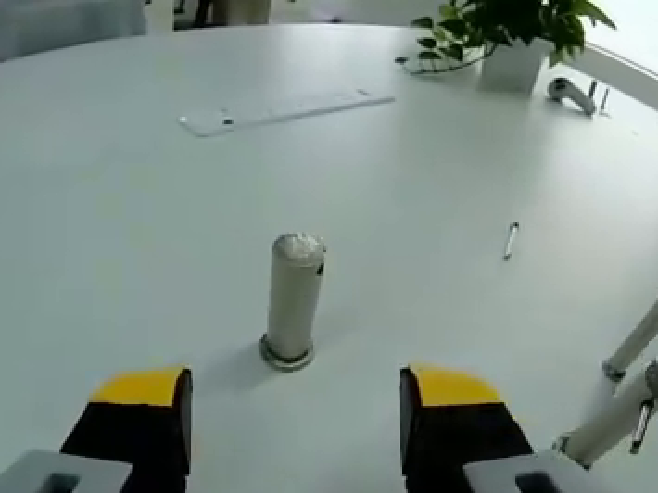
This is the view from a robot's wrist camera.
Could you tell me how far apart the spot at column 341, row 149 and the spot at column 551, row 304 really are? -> 23.2 centimeters
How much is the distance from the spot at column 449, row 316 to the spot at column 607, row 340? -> 12.0 centimeters
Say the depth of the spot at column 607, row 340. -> 20.8 centimeters
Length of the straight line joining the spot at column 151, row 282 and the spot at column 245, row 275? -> 5.3 centimeters
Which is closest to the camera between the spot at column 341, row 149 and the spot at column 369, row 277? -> the spot at column 369, row 277
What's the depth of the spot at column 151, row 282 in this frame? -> 19.9 centimeters
